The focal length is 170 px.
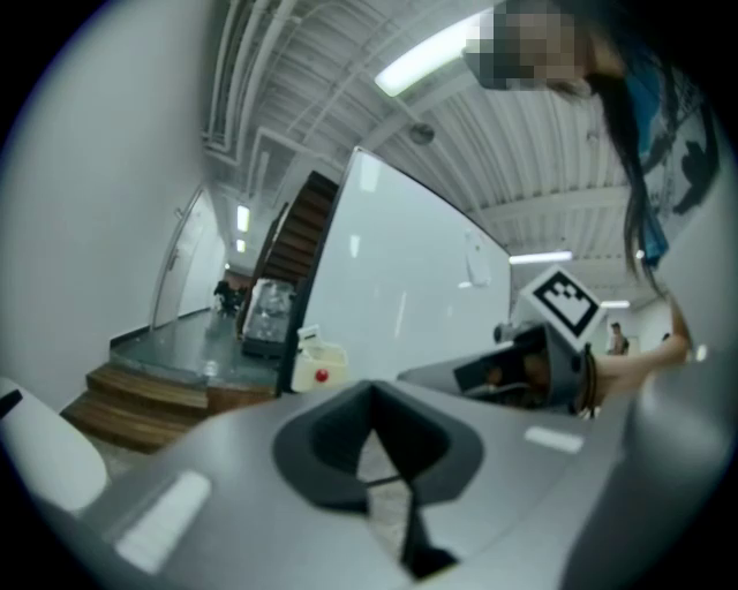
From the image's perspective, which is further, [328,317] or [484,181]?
[484,181]

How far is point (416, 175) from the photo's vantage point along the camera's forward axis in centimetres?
189.8

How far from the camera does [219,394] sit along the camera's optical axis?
39.99 inches

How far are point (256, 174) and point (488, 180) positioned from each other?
2986 millimetres

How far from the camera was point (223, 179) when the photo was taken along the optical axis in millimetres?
1956

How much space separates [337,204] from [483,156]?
1.926 m

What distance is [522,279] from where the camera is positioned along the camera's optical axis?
3609 millimetres

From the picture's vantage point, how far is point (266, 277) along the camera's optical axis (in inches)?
107.86

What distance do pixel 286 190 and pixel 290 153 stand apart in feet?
2.285

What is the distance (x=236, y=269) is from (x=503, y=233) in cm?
617.2

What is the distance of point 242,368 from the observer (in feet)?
5.299

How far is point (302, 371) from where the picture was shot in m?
0.367

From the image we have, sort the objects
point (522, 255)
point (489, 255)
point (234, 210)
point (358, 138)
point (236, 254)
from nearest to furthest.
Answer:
point (489, 255), point (358, 138), point (522, 255), point (234, 210), point (236, 254)

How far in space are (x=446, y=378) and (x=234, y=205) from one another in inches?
166.15

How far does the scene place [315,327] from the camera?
1.453 ft

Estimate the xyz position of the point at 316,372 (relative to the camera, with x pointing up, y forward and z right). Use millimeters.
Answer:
(-180, 373, -121)

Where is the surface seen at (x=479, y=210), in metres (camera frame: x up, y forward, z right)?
(1.098, 1.907, 1.418)

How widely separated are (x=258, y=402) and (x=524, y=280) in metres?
5.642

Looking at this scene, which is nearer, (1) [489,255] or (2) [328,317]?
(2) [328,317]

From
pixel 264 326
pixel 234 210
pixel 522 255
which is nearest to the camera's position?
pixel 264 326

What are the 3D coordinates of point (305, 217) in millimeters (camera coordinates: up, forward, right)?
(1201, 2465, -990)

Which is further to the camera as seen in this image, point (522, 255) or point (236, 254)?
point (236, 254)

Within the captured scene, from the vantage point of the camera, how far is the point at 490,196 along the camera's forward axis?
1.849 meters
